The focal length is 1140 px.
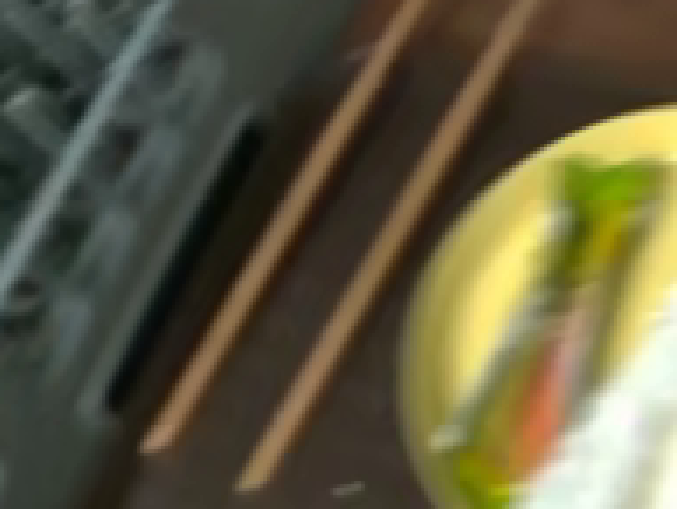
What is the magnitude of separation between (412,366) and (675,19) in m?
0.182

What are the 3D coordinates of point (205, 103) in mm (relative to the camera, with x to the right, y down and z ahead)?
(-58, -65, 485)

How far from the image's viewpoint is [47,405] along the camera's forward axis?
44.7 cm

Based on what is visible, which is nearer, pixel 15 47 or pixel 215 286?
pixel 215 286

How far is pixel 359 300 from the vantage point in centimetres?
46.3

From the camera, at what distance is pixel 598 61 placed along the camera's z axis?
474 mm

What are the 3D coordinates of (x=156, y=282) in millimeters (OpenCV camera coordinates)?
(-78, 11, 483)

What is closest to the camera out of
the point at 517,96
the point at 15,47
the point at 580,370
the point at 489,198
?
the point at 580,370

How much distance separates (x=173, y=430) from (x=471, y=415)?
133 mm

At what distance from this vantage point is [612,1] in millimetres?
486

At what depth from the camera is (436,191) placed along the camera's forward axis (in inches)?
18.70

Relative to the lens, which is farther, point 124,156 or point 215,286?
point 215,286

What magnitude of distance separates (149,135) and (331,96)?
0.311ft

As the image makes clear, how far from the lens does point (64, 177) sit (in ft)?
1.432

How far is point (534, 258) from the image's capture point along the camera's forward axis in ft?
1.424

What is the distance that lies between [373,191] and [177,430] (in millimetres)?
129

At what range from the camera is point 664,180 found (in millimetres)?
426

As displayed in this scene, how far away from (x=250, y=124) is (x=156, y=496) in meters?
0.165

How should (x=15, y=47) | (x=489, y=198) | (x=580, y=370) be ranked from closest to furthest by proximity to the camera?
(x=580, y=370)
(x=489, y=198)
(x=15, y=47)

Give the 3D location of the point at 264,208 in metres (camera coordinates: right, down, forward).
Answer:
(-0.033, -0.021, 0.505)

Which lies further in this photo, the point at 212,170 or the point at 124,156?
the point at 212,170

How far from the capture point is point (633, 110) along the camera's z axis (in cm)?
45.3

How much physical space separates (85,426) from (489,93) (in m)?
0.217
